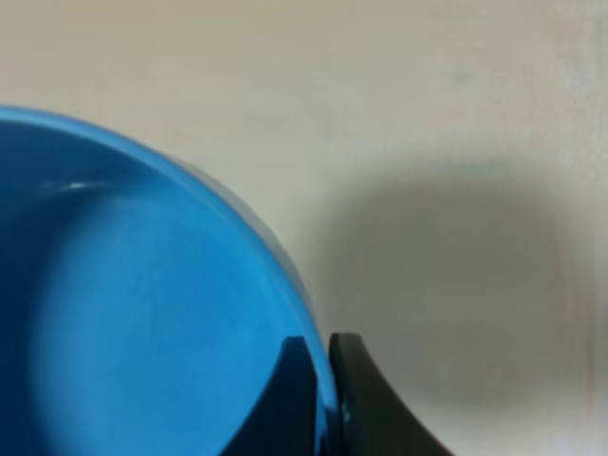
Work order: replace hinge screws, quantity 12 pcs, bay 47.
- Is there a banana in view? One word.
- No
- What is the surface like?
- It is a pale beige, flat surface with a soft shadow on it.
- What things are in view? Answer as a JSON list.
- ["blue round container", "dark gripper fingers", "pale surface"]
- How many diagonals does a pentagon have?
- A pentagon has five diagonals.
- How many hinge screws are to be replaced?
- The work order calls for 12 pcs of hinge screws.
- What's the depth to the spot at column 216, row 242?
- 14 cm
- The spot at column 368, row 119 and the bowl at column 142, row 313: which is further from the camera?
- the spot at column 368, row 119
